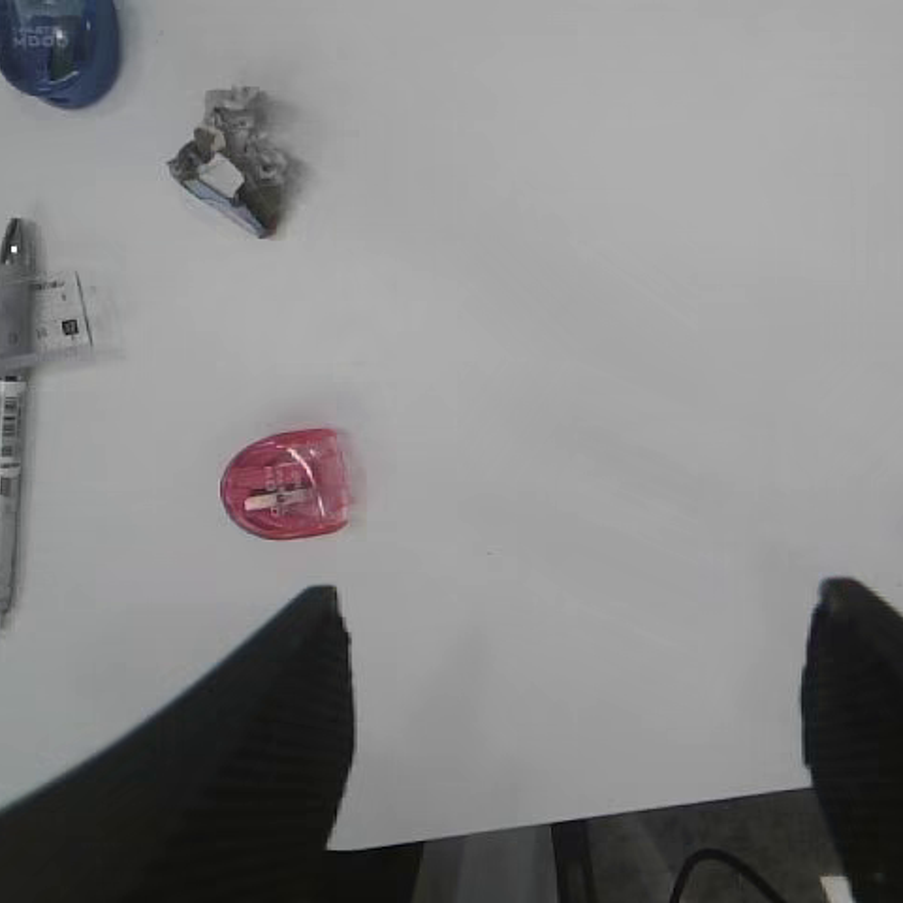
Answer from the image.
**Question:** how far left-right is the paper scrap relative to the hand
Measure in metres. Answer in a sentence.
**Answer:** Laterally, the paper scrap lies away from the gripper tips by 0.106 meters to the left.

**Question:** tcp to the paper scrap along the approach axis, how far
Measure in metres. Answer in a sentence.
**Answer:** The paper scrap lies ahead of the gripper tips, along the gripper axis, by 0.216 meters.

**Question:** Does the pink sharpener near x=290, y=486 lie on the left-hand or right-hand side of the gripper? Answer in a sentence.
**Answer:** The pink sharpener near x=290, y=486 lies to the gripper's left.

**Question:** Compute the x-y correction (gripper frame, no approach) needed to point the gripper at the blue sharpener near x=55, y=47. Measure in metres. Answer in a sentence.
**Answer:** To line the gripper up with the blue sharpener near x=55, y=47 in its own frame, it should move 0.164 meters to the left and 0.057 meters up.

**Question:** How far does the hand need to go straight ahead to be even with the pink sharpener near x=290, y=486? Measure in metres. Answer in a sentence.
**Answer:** Measured along the approach axis, the fingertips are short of the pink sharpener near x=290, y=486 by 0.184 meters.

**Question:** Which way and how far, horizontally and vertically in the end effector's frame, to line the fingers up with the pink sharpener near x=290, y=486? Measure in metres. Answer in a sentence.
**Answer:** To center the pink sharpener near x=290, y=486 on the tool axis, the gripper moves 0.094 meters to the left and 0.081 meters down.

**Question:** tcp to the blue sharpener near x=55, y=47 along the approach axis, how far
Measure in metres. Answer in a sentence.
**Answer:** The forward offset of the blue sharpener near x=55, y=47 from the gripper's fingertips along the gripper's axis is 0.232 meters.

